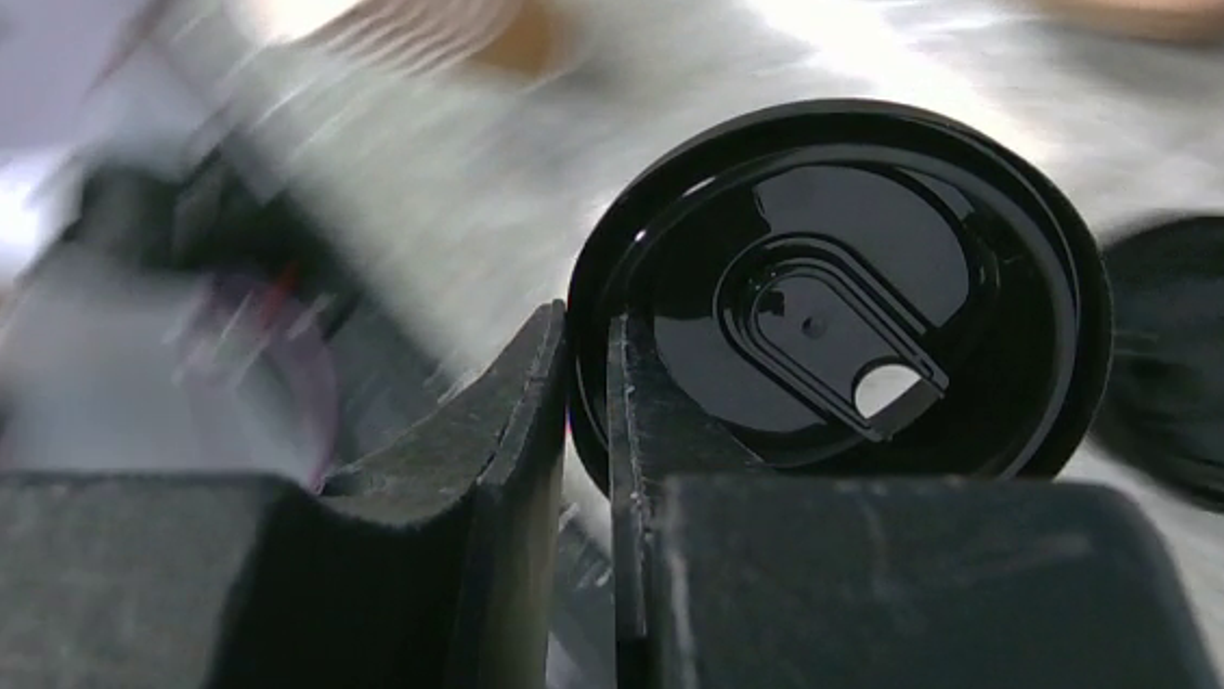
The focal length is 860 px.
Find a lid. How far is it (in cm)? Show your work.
Location: (854, 278)
Edge pixels: (570, 300), (1105, 282)
Span in the image = √((1105 - 570)² + (300 - 282)²) = 535 px
Real span ≈ 8.5 cm
Depth = focal length × real span / span in the image = 860 × 8.5 / 535 = 13.7 cm
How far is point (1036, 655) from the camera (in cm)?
2.9
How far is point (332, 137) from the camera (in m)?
0.626
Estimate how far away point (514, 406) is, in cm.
10.0
